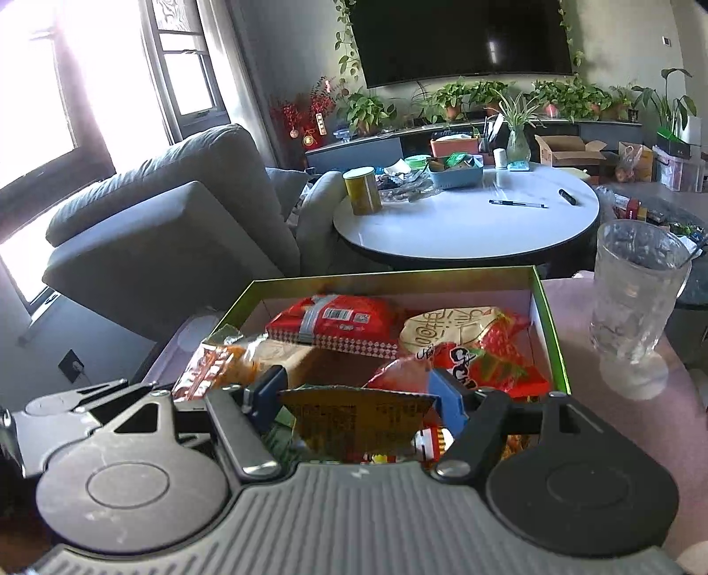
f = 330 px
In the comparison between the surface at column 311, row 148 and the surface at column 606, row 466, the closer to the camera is the surface at column 606, row 466.
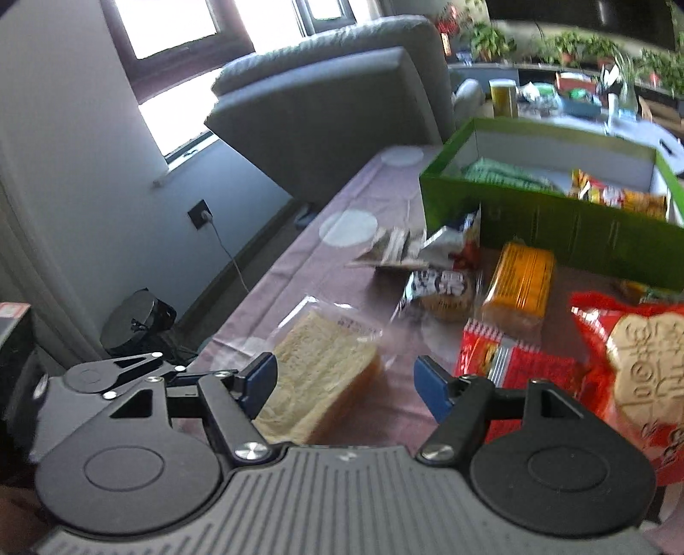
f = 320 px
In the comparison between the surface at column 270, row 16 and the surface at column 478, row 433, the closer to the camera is the surface at column 478, row 433.
